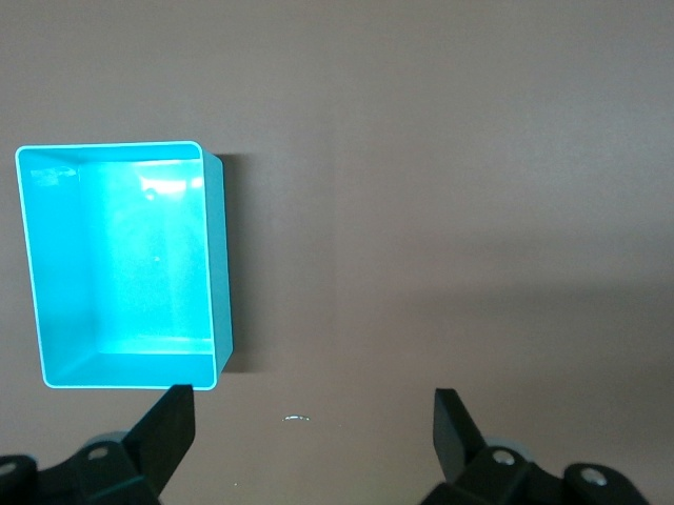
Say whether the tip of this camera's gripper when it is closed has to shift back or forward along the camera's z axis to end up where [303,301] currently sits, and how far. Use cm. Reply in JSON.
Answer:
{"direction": "forward", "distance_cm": 45.7}

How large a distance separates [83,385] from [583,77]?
2.638 ft

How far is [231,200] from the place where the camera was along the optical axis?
0.604 meters

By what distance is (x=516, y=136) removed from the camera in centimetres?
57.4

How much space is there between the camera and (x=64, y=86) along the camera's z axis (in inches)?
23.30

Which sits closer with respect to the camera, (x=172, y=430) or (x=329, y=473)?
(x=172, y=430)

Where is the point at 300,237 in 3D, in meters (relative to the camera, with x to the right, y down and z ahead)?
(-0.059, -0.029, 0.607)

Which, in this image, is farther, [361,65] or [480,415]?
[480,415]

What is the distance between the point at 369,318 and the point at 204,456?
357 millimetres

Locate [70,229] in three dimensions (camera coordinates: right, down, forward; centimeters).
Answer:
(-39.8, -4.0, 59.6)

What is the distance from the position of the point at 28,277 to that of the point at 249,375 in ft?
1.241

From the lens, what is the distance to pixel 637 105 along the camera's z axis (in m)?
0.561

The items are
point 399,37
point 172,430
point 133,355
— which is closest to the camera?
point 172,430

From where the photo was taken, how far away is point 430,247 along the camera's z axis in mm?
601

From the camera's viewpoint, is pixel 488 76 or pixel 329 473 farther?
pixel 329 473

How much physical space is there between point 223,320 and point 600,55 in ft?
2.104

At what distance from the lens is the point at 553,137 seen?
571 millimetres

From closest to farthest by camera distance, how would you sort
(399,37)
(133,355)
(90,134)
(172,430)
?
(172,430), (399,37), (90,134), (133,355)

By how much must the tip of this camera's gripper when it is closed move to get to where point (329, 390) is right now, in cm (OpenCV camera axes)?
(-0.7, 14.8, 47.5)

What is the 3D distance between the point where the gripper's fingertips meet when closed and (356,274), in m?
0.450

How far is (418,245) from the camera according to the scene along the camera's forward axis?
601 millimetres

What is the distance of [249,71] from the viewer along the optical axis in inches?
22.73

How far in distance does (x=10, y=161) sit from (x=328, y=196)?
19.06 inches

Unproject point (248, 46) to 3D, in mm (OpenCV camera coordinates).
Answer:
(-130, -297, 572)

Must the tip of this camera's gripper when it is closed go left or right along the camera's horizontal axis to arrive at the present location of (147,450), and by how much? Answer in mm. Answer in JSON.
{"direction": "left", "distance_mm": 45}

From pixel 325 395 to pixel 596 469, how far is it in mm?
574

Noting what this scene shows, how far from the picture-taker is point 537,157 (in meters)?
0.576
